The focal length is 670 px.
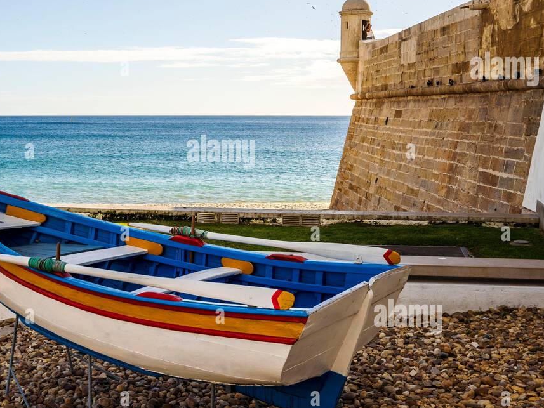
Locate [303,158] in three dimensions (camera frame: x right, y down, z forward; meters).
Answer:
(2.83, -4.13, 60.35)

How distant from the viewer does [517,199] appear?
10509mm

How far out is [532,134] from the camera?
409 inches

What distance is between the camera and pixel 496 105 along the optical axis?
38.2 ft

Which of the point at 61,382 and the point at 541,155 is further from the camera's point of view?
the point at 541,155

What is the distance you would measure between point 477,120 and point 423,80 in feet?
8.40

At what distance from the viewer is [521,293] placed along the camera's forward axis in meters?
6.34

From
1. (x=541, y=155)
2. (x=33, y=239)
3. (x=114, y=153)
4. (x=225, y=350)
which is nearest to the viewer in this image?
(x=225, y=350)

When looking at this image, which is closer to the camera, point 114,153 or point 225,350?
point 225,350

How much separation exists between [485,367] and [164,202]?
26338 millimetres

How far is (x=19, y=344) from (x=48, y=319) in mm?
1579

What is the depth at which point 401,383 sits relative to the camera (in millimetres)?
4937

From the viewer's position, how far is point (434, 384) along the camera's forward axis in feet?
16.0

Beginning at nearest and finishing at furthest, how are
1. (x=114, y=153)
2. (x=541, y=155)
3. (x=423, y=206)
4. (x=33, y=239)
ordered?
(x=33, y=239) → (x=541, y=155) → (x=423, y=206) → (x=114, y=153)

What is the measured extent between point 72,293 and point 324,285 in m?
1.65

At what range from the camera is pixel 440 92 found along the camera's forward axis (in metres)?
13.6

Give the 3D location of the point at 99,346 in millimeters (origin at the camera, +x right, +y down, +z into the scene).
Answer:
(-1113, 921, 4258)

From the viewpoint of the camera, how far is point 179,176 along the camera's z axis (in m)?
43.2

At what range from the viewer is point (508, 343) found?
218 inches

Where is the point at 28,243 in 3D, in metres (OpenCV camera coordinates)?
(-2.16, 0.35, 5.80)

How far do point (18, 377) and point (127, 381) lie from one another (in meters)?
0.89

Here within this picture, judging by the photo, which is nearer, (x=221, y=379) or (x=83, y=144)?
(x=221, y=379)

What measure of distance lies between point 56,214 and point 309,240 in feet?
11.9
